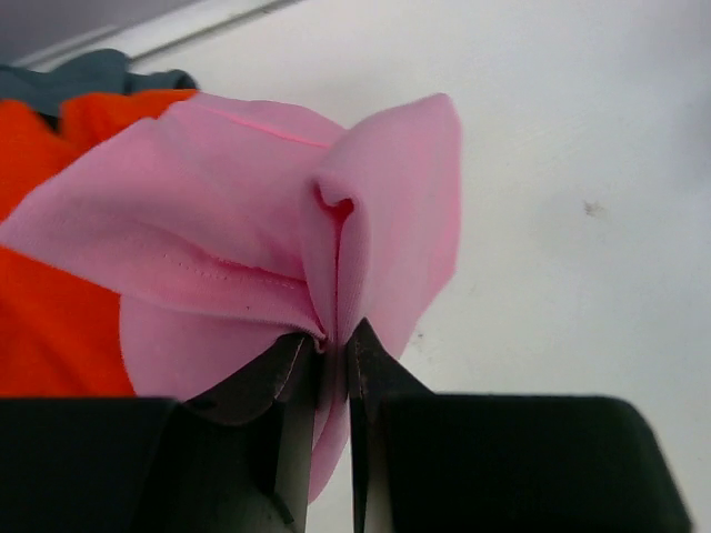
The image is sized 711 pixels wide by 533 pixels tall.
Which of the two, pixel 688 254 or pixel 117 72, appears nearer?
pixel 117 72

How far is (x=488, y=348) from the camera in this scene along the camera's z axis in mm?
371

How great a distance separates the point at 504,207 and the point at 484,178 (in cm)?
3.0

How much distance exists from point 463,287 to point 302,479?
288 mm

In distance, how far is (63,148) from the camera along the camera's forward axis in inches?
8.09

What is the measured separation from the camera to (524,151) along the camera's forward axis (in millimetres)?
371

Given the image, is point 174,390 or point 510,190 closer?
point 174,390

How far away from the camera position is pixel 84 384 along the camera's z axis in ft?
0.669

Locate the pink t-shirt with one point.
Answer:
[256,232]

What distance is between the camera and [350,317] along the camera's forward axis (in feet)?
0.440

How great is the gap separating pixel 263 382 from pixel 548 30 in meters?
0.412

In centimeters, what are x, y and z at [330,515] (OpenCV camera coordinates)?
(-1.7, 19.9, 35.3)

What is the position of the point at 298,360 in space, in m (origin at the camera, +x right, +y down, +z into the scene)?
(-0.012, 0.020, 0.102)

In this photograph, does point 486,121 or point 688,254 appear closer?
point 486,121

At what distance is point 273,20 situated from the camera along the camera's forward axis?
33.0 cm

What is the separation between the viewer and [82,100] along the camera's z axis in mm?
227

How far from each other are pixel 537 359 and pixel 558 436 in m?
0.383

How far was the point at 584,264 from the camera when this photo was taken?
0.385 metres
